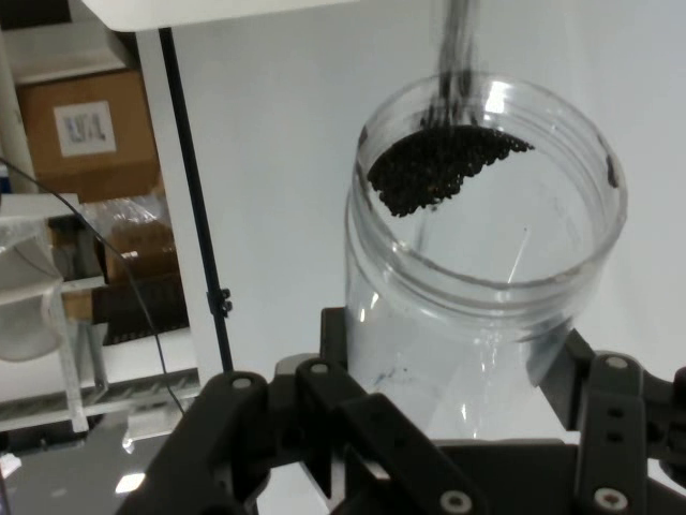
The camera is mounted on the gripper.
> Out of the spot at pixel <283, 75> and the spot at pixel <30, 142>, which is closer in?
spot at pixel <283, 75>
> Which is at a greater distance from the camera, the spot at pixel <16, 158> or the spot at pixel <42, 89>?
spot at pixel <42, 89>
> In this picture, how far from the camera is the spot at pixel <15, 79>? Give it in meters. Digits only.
1.188
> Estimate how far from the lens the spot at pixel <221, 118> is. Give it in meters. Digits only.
1.094
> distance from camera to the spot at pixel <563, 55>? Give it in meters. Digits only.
1.033
